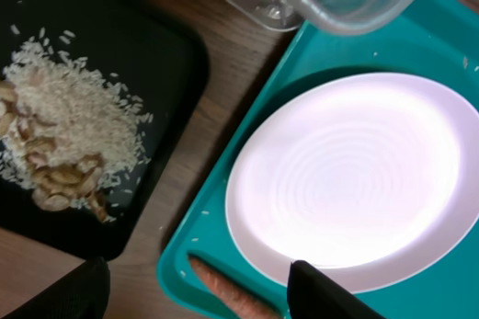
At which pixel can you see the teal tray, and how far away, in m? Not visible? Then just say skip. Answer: 447,38, 0.184 meters
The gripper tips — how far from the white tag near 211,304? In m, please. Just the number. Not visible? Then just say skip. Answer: skip
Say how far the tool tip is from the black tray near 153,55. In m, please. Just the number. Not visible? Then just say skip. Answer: 0.153
